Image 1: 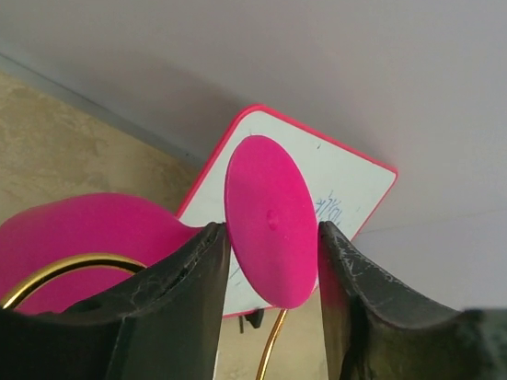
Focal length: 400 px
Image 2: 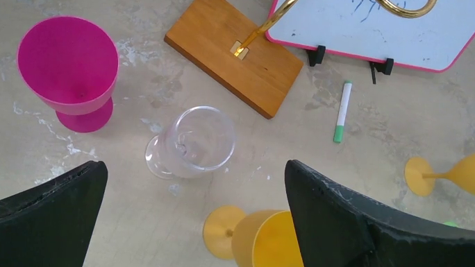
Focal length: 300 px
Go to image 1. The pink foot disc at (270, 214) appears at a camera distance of 6.5 inches.
